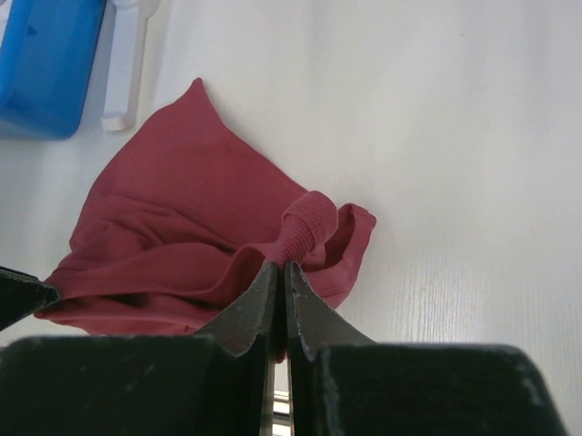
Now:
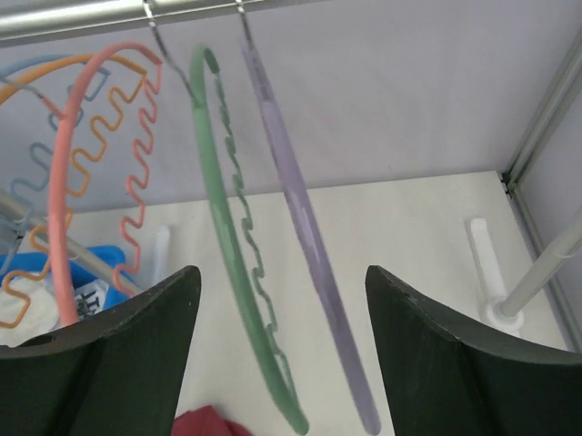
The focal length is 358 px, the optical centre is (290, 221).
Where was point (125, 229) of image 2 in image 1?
out of view
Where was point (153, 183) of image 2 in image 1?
out of view
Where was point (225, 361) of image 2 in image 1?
[237, 75]
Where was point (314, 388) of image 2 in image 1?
[369, 114]
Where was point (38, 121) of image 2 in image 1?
out of view
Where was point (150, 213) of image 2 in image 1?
out of view
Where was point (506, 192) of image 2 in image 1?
out of view
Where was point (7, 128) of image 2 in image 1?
out of view
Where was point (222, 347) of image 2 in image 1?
[233, 55]
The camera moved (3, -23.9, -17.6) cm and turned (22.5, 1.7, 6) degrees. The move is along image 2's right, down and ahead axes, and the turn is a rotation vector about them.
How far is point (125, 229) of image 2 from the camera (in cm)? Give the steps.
In image 1: out of view, so can't triangulate
Depth ≈ 79.5 cm
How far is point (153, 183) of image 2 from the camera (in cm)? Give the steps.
In image 1: out of view, so can't triangulate
Depth ≈ 79.0 cm
